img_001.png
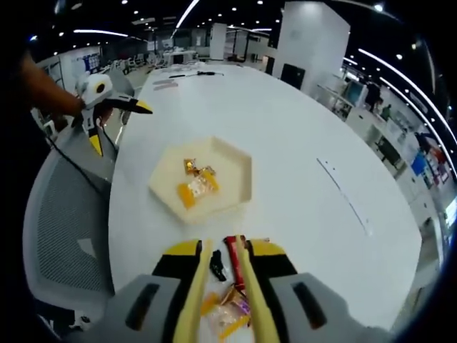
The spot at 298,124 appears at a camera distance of 55.4cm.
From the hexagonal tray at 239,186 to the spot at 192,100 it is 48.6cm.
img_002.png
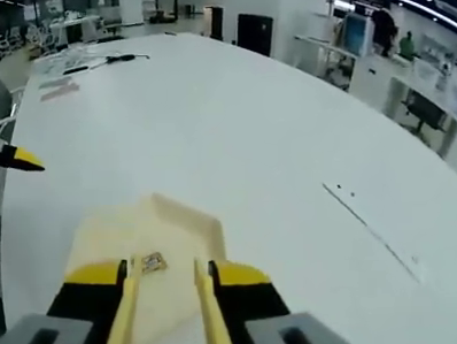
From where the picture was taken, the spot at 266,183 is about 44.8cm away.
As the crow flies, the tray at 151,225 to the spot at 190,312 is 14.4cm.
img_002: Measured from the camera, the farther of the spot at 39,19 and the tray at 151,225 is the spot at 39,19.
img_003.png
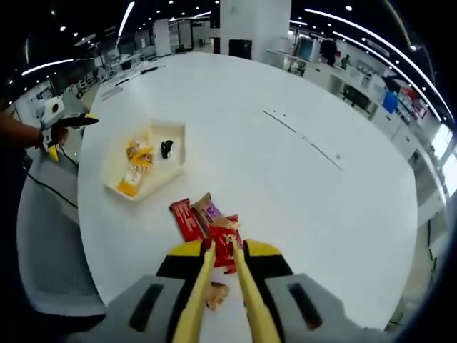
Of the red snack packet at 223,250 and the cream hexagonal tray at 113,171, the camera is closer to the red snack packet.
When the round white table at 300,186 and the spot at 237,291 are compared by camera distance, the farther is the round white table at 300,186.
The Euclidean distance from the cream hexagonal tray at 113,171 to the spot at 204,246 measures 29.7cm.
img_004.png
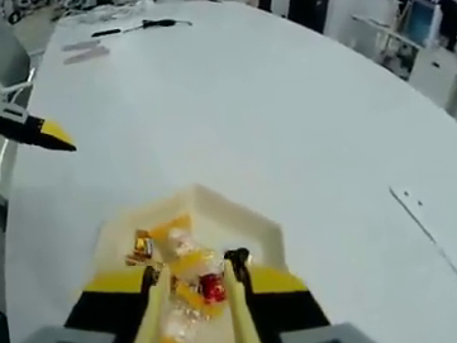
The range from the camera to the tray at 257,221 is 30.6cm.
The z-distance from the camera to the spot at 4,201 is 29.3cm.
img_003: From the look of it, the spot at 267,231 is 21.8cm from the camera.
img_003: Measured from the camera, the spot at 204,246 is 9.8cm away.
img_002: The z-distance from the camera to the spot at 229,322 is 6.9cm.
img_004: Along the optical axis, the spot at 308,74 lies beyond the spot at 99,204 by 38.2cm.
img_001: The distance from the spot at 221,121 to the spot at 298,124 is 33.0cm.
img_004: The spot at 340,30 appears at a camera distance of 236.5cm.
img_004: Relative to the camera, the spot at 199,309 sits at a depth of 23.5cm.
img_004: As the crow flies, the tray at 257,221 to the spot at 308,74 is 55.7cm.
